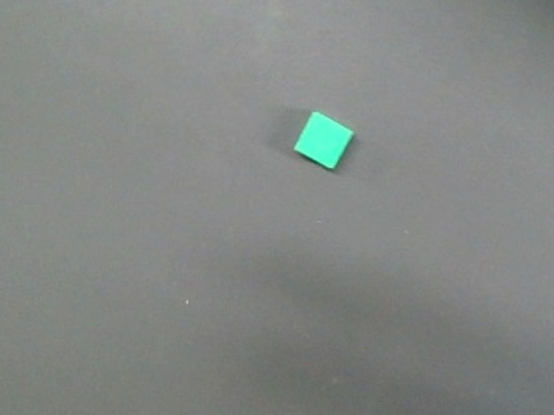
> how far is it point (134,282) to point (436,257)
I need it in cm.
Measured point to point, point (134,282) and point (436,257) are 27.7 cm apart.
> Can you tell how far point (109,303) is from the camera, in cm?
Measured from the camera, point (109,303) is 56.8 cm away.
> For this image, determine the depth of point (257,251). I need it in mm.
In this image, the depth of point (257,251) is roughly 552 mm.
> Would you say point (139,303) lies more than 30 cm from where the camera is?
Yes
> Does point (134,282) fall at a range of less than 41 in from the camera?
Yes
